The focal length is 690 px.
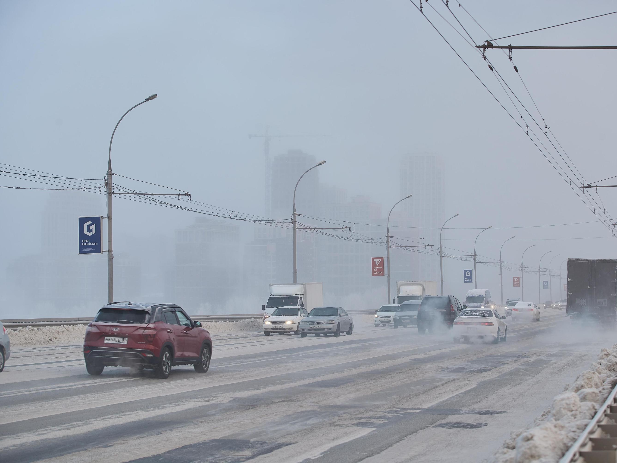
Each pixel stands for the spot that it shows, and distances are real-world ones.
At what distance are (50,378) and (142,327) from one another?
2.45 m

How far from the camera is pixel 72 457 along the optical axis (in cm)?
710

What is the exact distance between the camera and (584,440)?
19.2 feet

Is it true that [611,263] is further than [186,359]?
Yes

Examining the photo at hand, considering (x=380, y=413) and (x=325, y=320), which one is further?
(x=325, y=320)

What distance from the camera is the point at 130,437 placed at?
8187 mm

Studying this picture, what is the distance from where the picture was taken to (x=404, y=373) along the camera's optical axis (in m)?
16.0

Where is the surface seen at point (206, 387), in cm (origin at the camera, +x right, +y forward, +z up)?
(-200, 1348, -306)

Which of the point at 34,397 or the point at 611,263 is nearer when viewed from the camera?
the point at 34,397

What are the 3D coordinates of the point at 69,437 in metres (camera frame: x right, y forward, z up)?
(-2.83, 8.18, -2.45)

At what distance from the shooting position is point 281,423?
9305 millimetres

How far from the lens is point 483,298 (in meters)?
62.7

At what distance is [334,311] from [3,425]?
26.9 metres

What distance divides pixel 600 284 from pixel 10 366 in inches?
1318

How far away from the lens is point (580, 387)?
1067 cm

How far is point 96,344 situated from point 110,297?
14.9 m

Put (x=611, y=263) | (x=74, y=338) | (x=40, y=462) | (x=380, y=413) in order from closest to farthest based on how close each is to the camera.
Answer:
(x=40, y=462), (x=380, y=413), (x=74, y=338), (x=611, y=263)

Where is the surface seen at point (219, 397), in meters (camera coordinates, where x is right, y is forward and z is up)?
(-1.55, 11.94, -2.89)

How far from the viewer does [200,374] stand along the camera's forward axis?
1636 cm

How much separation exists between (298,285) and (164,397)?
29.9 m

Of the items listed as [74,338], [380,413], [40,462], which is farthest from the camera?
[74,338]

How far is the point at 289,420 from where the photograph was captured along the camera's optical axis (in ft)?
31.1

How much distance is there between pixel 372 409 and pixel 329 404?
0.87 meters
